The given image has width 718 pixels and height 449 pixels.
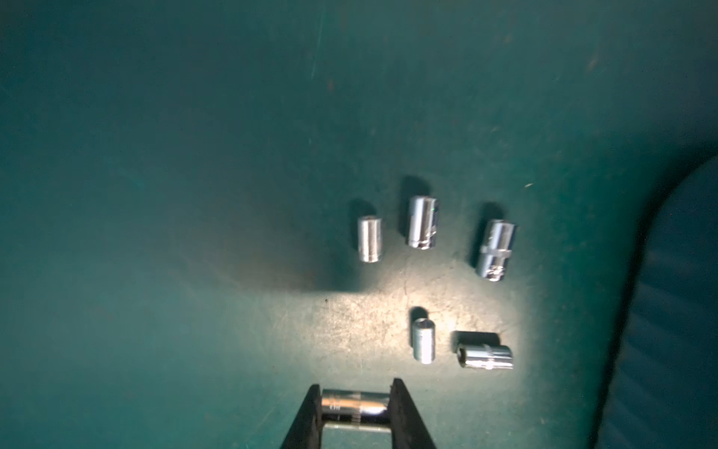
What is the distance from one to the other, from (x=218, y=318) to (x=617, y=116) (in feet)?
0.674

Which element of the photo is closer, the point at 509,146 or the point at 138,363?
the point at 509,146

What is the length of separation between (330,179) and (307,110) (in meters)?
0.028

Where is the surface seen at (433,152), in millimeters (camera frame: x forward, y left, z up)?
(110, -34, 33)

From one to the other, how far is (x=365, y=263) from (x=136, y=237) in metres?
0.110

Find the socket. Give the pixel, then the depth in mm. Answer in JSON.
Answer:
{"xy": [354, 405], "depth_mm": 85}

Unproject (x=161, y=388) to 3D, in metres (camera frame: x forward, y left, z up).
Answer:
(0.142, 0.110, -0.083)

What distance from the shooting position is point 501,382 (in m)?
0.143

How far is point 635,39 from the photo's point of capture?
0.329ft

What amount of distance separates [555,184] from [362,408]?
0.121 m

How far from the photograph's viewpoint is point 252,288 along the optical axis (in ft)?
0.415

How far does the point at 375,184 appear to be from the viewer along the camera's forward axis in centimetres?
11.4

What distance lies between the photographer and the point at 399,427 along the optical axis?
0.227 ft

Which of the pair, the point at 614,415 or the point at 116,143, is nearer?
the point at 116,143

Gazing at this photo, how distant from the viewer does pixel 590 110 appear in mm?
107

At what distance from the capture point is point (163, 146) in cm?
10.9

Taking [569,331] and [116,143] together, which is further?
[569,331]

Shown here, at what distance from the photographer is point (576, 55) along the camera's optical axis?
0.101 metres
